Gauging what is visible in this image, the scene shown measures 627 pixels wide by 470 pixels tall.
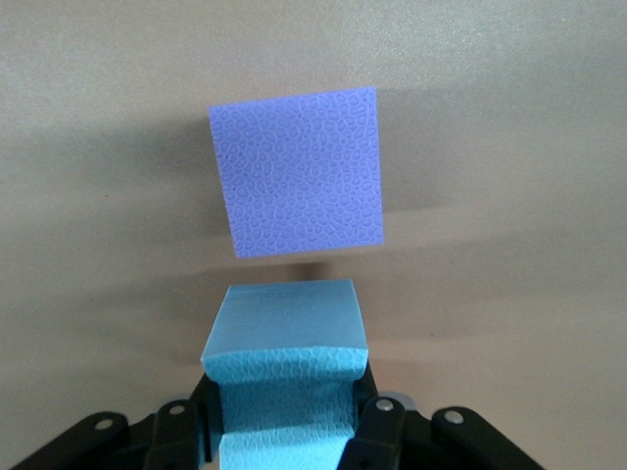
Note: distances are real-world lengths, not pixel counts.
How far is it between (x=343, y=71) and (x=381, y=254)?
3.98 inches

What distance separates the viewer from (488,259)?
0.22 m

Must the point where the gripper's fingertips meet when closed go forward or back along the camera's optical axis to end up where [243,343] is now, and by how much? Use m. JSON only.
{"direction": "back", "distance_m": 0.026}

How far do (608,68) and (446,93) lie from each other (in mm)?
79

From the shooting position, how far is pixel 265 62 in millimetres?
185

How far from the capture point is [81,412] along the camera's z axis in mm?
269

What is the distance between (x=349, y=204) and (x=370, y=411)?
73 mm

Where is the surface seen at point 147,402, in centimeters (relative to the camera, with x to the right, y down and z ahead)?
(-11.9, 11.7, 26.5)

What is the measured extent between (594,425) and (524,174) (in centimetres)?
19.6

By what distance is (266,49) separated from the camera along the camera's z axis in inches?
7.22

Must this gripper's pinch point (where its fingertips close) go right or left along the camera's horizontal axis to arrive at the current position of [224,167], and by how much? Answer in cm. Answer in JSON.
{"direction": "left", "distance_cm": 2.3}

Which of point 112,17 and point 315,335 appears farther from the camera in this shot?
point 112,17

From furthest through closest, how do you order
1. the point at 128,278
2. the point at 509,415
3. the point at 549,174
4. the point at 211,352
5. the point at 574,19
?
the point at 509,415 > the point at 128,278 > the point at 549,174 > the point at 574,19 > the point at 211,352

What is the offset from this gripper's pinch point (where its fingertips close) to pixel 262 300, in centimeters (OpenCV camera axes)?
(-1.4, -3.1, 0.9)

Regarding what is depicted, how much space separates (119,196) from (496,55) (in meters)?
0.21

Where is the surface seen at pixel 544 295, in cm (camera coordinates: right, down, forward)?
(13.9, 3.6, 22.9)

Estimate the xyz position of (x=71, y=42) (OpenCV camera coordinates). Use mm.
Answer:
(-120, -95, 184)

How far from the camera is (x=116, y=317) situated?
0.24 metres

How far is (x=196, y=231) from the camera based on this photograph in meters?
0.22

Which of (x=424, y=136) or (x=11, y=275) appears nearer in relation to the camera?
(x=424, y=136)

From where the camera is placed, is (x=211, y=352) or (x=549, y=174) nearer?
(x=211, y=352)

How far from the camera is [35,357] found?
252 millimetres

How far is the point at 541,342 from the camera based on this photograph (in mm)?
241

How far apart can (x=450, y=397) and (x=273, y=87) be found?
22.7 cm

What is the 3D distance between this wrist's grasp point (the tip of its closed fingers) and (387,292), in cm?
8.9

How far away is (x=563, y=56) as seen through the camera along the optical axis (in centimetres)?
18.2

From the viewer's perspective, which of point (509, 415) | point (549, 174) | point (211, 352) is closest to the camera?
point (211, 352)
